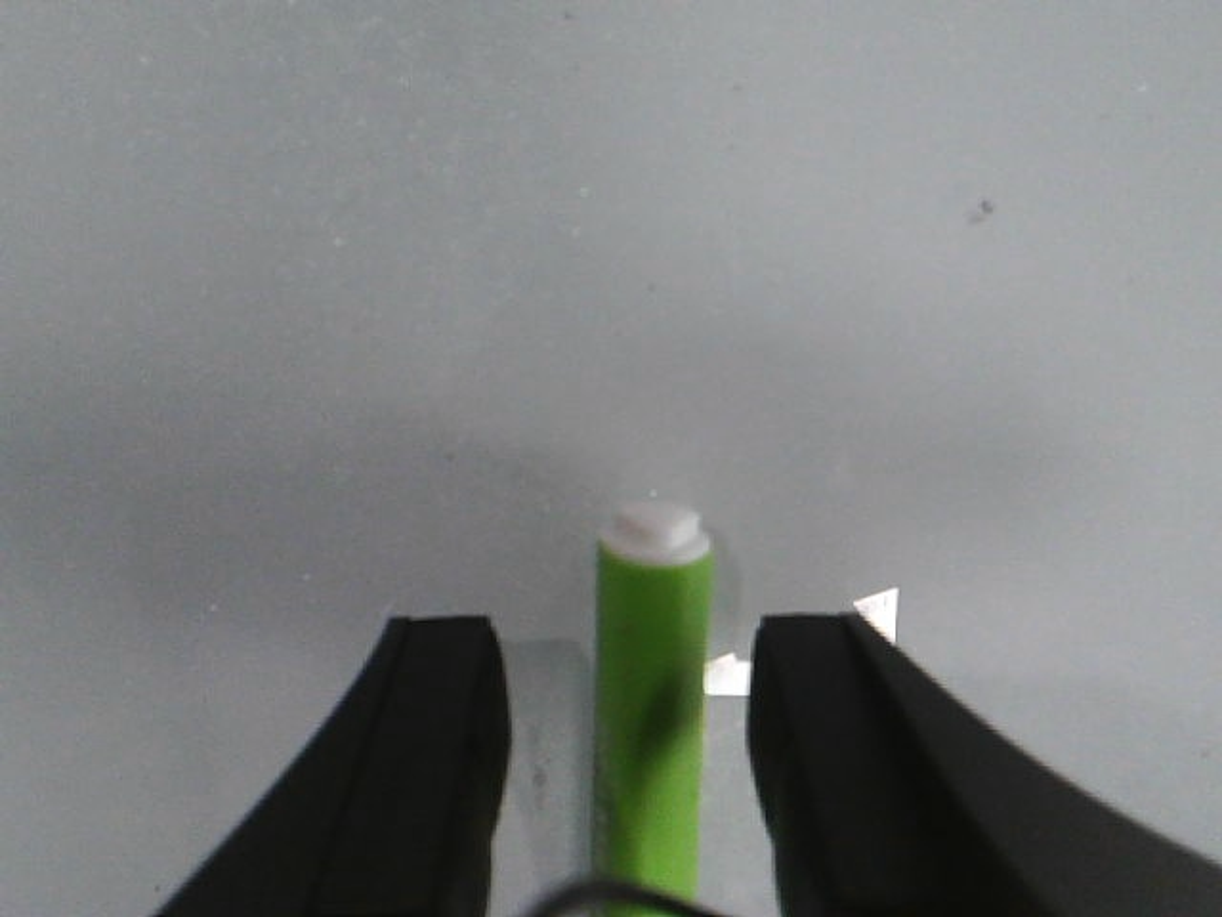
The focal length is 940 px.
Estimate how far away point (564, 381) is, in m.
0.14
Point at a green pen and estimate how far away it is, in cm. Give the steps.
Position in the image: (655, 553)
Opposite edges: (595, 697), (700, 699)
Apparent size = sqrt((700 - 595)^2 + (699 - 697)^2) = 105 px
True size: about 1.4 cm
Depth = focal length * true size / apparent size = 940 * 1.4 / 105 = 12.5 cm
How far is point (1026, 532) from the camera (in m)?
0.14
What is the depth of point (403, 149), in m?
0.13
